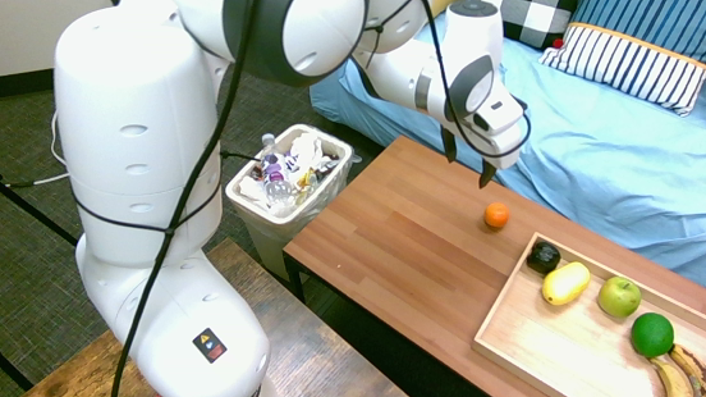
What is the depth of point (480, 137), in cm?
84.3
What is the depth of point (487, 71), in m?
0.70
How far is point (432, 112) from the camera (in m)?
0.72
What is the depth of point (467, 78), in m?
0.68
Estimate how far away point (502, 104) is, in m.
0.79
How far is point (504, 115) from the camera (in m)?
0.78
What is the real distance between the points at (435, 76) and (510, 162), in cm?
22.8
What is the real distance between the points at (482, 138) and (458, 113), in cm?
15.2
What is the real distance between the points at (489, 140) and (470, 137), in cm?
4.9
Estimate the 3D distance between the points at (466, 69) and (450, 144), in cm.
29.0
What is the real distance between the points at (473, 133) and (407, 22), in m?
0.39
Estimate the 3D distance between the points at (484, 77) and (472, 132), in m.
0.17
